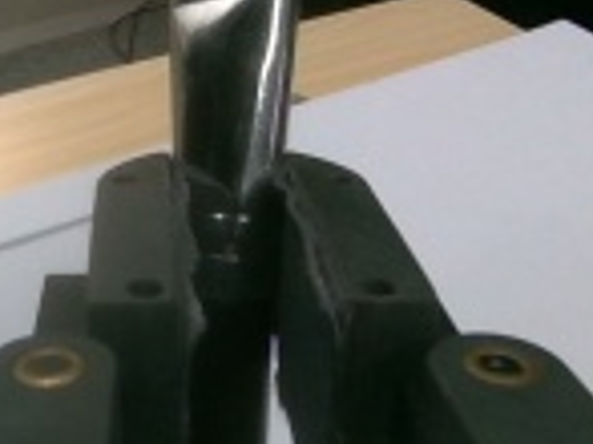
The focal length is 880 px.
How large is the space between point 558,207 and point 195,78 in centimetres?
40.4

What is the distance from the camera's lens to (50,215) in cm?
37.1

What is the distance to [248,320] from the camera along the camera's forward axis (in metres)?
0.092

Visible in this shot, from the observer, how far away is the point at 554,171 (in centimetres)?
48.9

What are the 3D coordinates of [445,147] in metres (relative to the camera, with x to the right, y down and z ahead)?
(0.077, -0.040, 0.486)

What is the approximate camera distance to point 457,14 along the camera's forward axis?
0.677 metres

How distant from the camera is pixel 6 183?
412mm

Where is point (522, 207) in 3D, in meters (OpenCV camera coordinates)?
(0.108, -0.008, 0.457)

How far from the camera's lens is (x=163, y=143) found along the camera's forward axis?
1.532ft

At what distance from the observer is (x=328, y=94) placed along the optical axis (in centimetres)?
50.4

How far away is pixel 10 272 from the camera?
0.699 feet

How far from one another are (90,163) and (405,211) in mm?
158

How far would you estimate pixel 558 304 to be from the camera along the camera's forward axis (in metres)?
0.406

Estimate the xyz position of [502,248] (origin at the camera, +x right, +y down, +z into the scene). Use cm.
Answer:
(9.2, 1.1, 42.7)

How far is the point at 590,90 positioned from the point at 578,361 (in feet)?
0.807
